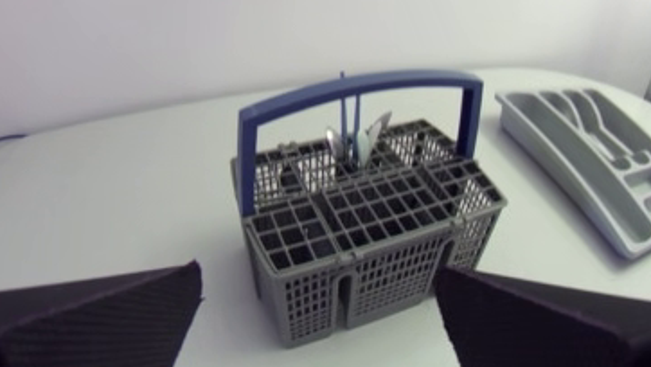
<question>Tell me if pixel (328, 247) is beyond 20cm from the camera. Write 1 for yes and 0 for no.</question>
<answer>1</answer>
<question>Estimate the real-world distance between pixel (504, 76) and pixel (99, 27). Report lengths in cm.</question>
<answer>roughly 82.0cm</answer>
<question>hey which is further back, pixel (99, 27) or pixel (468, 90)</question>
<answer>pixel (99, 27)</answer>
